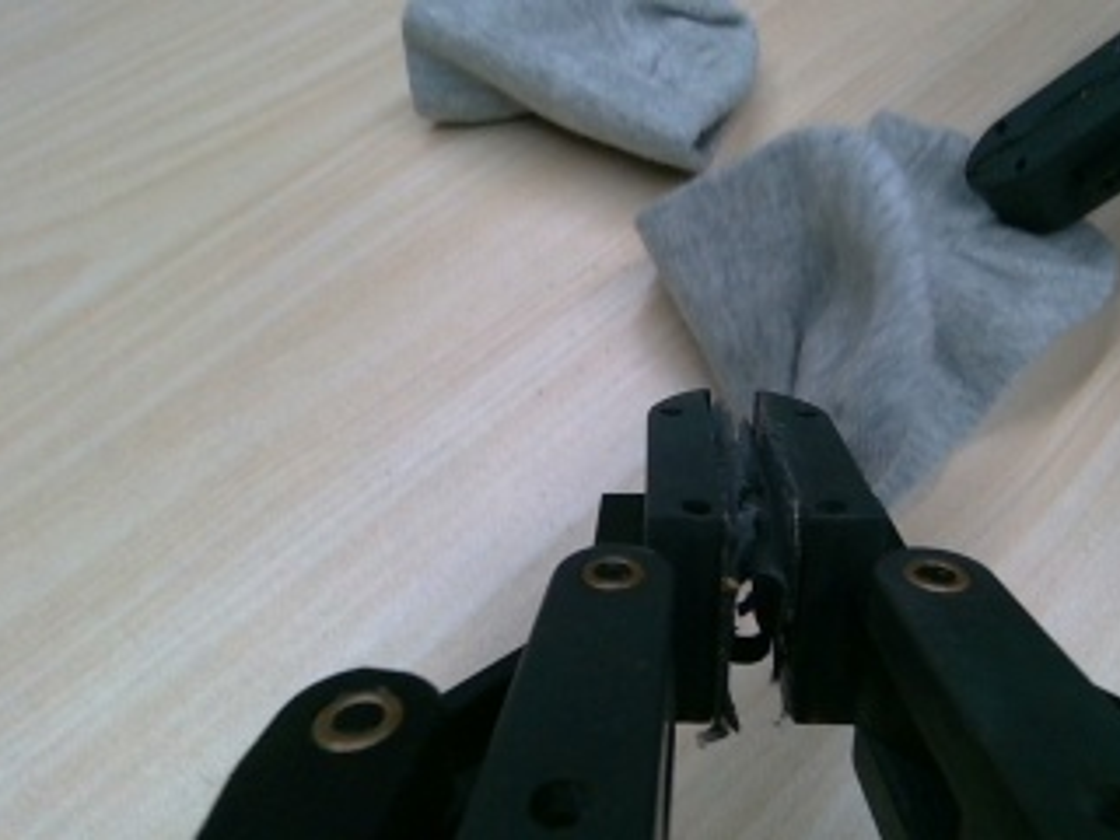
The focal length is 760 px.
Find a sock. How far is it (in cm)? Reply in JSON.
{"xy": [873, 302], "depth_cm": 13.0}
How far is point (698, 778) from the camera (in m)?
0.122
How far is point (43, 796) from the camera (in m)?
0.120
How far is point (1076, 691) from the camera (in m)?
0.055
